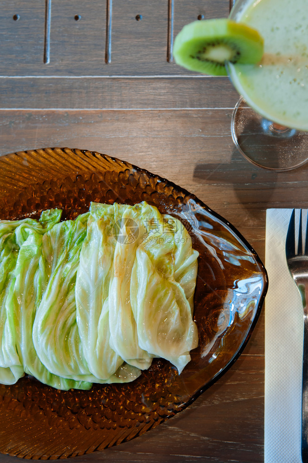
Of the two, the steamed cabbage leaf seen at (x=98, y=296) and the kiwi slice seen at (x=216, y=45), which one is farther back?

the steamed cabbage leaf

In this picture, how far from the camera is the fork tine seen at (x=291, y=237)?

44.4 centimeters

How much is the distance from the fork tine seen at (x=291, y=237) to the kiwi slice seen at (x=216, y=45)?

17.3 centimeters

